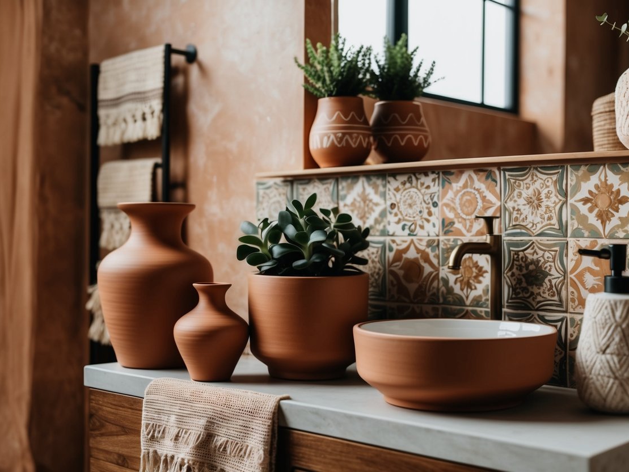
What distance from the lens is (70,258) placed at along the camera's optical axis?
2175 millimetres

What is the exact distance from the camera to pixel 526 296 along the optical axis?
1290 mm

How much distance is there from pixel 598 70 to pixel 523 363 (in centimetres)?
210

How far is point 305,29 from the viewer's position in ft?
5.20

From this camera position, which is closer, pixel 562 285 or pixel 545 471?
pixel 545 471

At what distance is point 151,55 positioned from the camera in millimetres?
1905

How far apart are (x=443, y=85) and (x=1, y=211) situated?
55.2 inches

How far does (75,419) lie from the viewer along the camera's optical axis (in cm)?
218

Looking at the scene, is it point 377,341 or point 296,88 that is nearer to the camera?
point 377,341

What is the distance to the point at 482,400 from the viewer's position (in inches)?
40.1

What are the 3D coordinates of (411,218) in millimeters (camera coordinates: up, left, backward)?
(36, -193, -1436)

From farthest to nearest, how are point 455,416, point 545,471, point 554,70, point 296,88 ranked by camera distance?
1. point 554,70
2. point 296,88
3. point 455,416
4. point 545,471

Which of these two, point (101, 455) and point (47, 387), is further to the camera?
point (47, 387)

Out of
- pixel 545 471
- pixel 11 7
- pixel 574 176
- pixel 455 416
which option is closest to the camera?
pixel 545 471

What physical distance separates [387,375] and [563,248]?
0.43 m

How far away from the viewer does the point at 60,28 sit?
2124 mm

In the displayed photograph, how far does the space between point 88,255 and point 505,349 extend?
57.7 inches

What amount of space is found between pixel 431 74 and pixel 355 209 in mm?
336

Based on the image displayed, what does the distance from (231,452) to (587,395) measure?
0.54 m

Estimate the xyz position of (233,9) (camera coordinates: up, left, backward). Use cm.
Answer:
(55, 20, -174)

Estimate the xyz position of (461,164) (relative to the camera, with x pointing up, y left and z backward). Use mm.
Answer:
(133, -273, -1335)

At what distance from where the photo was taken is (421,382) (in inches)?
39.8

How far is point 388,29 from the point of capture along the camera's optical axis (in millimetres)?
2173
